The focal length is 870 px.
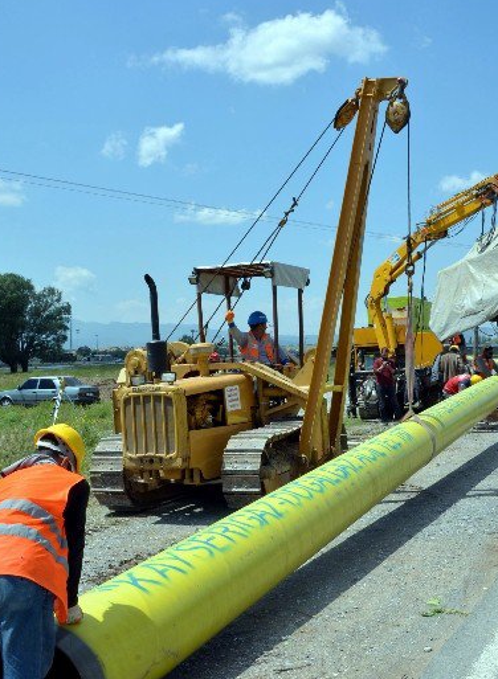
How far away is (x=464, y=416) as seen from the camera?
12357 mm

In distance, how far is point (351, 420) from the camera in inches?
784

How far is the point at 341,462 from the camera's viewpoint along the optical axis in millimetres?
8147

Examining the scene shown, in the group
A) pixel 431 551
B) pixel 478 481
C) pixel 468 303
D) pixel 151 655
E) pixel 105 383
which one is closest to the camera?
pixel 151 655

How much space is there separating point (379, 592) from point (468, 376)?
11889mm

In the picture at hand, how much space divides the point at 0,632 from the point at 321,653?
2.26 metres

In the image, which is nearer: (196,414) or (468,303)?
(196,414)

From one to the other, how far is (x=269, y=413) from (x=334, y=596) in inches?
172

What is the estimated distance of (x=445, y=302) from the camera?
18826 millimetres

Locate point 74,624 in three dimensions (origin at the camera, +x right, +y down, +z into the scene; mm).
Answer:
(-892, 1458, 4411)

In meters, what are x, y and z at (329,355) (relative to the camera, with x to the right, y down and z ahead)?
(0.95, 0.19, 10.26)

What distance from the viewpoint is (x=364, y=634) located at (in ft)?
18.7

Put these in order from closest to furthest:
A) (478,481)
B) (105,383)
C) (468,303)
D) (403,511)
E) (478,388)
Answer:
(403,511) < (478,481) < (478,388) < (468,303) < (105,383)

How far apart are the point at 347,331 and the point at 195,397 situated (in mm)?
2287

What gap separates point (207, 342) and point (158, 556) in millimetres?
5812

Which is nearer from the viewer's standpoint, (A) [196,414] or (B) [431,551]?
(B) [431,551]

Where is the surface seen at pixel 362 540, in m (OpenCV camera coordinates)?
(1.08, 1.92, 8.22)

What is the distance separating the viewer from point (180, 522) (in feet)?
31.5

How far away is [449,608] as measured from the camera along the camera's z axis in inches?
239

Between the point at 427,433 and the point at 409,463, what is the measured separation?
1103 millimetres

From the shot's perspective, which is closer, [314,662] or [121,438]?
[314,662]

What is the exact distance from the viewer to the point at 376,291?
20736mm

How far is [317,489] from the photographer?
715 cm
